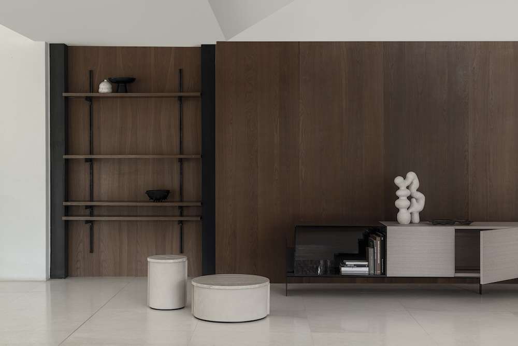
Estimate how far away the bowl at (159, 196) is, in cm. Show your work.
Endpoints: (145, 193), (170, 193)
Physical size: about 27.2 cm
Size in pixels = 170 - 145 = 25 px
Focal length: about 790 px
Depth = focal length * physical size / size in pixels = 790 * 27.2 / 25 = 859.5 cm
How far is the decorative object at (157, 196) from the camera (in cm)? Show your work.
Endpoints: (145, 192), (170, 192)
Physical size: about 27.4 cm
Size in pixels = 170 - 145 = 25 px
Depth = focal length * physical size / size in pixels = 790 * 27.4 / 25 = 865.8 cm
